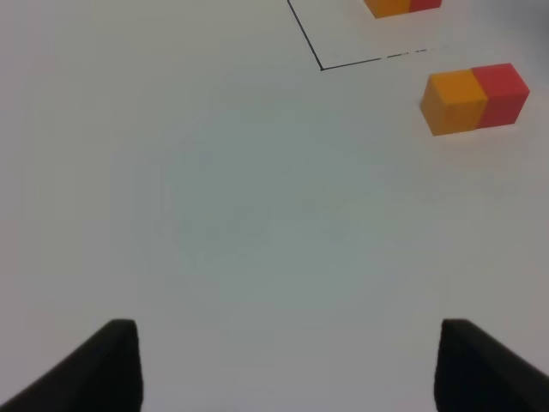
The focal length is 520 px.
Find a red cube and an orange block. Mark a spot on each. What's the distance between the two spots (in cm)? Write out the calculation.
Red cube: at (503, 86), depth: about 43.8 cm
Orange block: at (455, 100), depth: about 43.2 cm
Gap in the image plane: about 4.5 cm
Depth gap = 43.8 - 43.2 = 0.6 cm
Straight-line distance = sqrt(gap in the image plane^2 + depth gap^2) = sqrt(4.5^2 + 0.6^2) = 4.5 cm
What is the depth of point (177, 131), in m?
0.461
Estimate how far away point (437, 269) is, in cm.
36.9
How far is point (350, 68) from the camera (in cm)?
51.3
